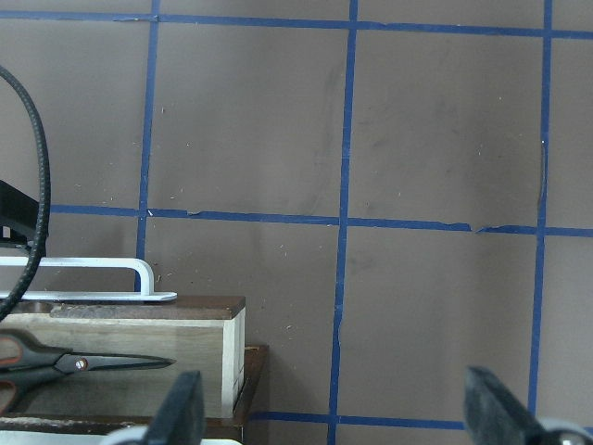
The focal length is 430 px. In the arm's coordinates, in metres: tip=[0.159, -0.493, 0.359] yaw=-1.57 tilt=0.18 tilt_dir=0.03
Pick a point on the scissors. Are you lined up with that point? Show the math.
Scissors: pixel (31, 363)
Where the gripper would land: (313, 293)
Error right in the image ≈ -0.246 m
Error up in the image ≈ -0.042 m
Image right, in the arm's axes = (cos(yaw), sin(yaw)) = (cos(-1.57), sin(-1.57)) = (0.001, -1.000)
Image up, in the arm's axes = (-sin(yaw), cos(yaw)) = (1.000, 0.001)
Move = error right × image right + error up × image up = -0.246 × (0.001, -1.000) + (-0.042) × (1.000, 0.001) = (-0.042, 0.246) m
Target = tip + move = (0.159, -0.493) + (-0.042, 0.246) = (0.117, -0.247) m
Length of the move = √((-0.042)² + 0.246²) = 0.250 m
Lined up (within 0.02 m)? 0.250 ≥ 0.02, so no
